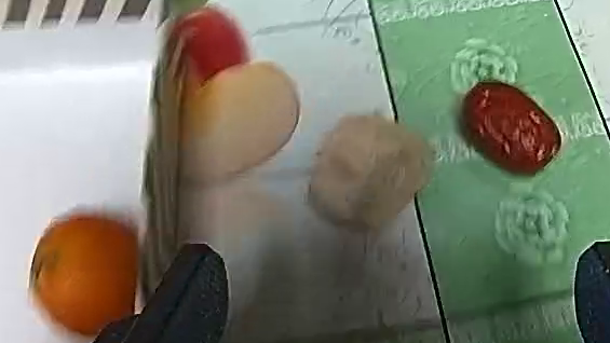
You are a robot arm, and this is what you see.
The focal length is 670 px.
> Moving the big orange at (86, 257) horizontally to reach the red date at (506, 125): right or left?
Right
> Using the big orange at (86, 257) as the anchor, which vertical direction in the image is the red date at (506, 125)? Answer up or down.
Up
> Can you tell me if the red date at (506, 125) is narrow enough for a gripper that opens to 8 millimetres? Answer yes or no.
No
